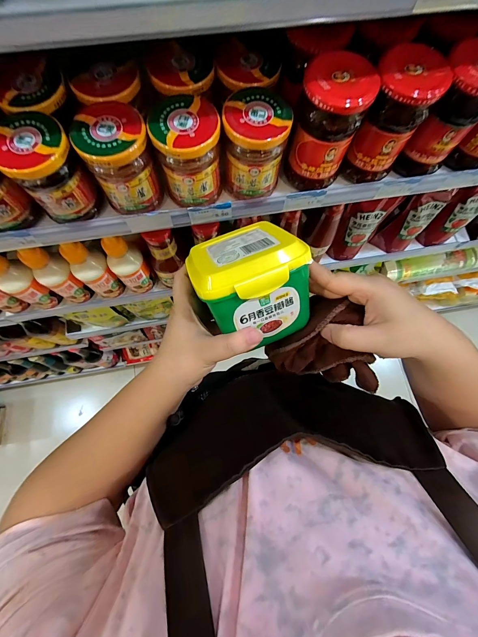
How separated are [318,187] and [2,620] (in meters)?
0.445

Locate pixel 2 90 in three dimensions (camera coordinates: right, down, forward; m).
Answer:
(-0.214, -0.207, 0.258)

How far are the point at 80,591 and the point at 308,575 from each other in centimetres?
13.5

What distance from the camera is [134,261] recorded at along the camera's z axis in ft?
1.451

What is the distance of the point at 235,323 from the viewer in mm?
229

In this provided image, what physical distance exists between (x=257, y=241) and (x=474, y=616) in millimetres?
246

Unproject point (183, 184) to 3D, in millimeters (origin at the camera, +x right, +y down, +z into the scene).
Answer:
(-57, -138, 293)

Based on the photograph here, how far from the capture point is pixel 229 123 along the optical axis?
25.6 cm

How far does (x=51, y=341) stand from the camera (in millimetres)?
768

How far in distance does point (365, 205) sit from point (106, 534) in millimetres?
511

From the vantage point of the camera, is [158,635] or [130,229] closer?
[158,635]

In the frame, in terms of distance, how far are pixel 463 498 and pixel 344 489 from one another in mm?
68

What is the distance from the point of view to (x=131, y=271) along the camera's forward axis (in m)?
0.456

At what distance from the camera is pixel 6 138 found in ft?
0.803

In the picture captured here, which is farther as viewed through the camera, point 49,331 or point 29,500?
point 49,331

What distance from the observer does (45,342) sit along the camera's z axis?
782 millimetres

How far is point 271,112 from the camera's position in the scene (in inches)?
10.32

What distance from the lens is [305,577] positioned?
0.496 feet

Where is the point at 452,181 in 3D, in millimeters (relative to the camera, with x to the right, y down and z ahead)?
(274, -175, 365)

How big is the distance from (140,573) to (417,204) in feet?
1.858

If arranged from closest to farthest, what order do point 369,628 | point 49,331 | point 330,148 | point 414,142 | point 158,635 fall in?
1. point 369,628
2. point 158,635
3. point 330,148
4. point 414,142
5. point 49,331

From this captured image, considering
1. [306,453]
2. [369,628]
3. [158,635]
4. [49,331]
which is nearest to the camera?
[369,628]

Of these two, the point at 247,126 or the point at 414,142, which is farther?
the point at 414,142
